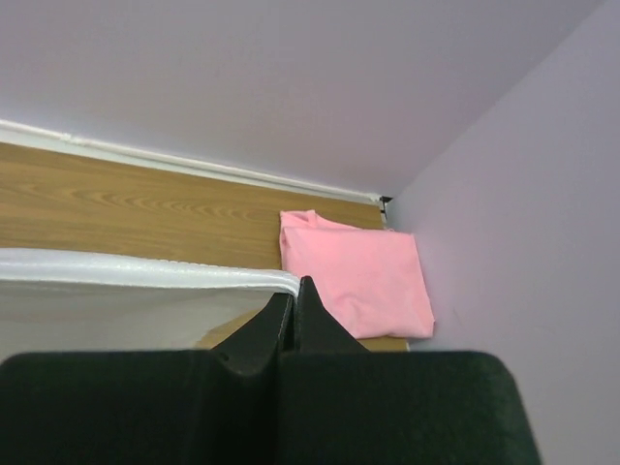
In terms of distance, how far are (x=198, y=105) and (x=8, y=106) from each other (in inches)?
9.63

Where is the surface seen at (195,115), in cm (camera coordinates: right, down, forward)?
(-16.6, -16.8, 53.6)

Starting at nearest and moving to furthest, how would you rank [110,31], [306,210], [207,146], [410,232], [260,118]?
[110,31]
[260,118]
[207,146]
[306,210]
[410,232]

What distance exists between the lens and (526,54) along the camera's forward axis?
490 millimetres

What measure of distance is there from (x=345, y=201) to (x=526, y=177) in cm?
30.0

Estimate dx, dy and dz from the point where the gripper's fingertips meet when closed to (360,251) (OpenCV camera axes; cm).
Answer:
(8.5, 0.8, 47.8)

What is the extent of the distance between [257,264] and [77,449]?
542 millimetres

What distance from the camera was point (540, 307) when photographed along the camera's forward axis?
470 millimetres

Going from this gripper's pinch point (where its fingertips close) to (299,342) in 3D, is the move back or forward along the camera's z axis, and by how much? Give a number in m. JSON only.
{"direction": "back", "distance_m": 0.065}

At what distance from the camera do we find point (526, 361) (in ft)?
1.56

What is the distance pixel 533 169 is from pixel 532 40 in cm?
16.0

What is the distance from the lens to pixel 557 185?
0.47 m

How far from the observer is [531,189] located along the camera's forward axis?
0.50m

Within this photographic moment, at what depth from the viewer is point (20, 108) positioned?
1.641 ft

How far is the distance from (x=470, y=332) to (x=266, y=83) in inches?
17.93

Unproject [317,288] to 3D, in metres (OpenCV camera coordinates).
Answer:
(0.007, 0.079, 0.561)

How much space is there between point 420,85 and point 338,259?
0.915 feet

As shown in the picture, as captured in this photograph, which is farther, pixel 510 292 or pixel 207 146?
pixel 207 146

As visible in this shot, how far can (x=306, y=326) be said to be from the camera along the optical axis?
0.09m

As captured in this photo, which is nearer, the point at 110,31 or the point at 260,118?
the point at 110,31

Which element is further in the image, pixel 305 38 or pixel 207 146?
pixel 207 146

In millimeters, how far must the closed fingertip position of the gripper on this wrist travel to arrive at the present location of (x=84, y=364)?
117

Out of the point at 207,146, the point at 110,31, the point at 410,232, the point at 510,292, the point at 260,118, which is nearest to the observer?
the point at 110,31

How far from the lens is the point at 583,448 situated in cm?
40.9

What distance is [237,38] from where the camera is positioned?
1.435 ft

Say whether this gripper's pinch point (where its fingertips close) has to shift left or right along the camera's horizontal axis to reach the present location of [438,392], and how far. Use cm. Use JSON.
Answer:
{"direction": "right", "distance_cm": 1.7}

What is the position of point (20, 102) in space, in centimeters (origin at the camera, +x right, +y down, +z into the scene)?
(-38.1, -17.3, 49.1)
